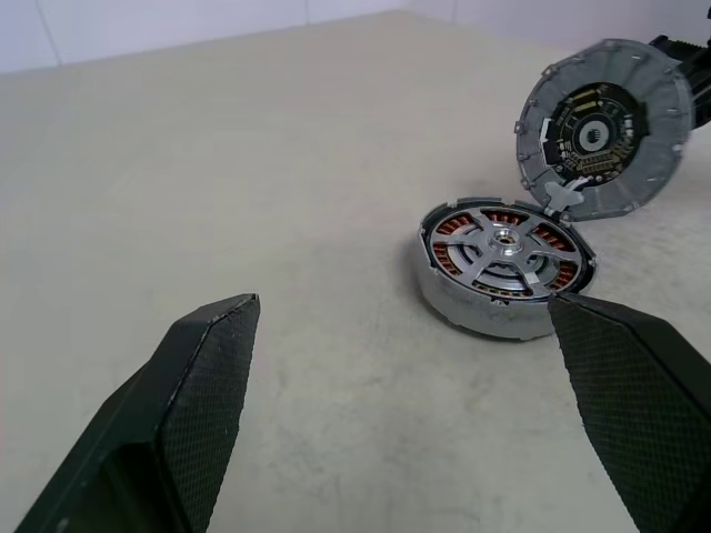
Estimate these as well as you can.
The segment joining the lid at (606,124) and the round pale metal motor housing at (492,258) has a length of 3.7 in.
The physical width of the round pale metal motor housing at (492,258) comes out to 3.2 in.
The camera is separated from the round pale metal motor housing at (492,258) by 8.3 in.
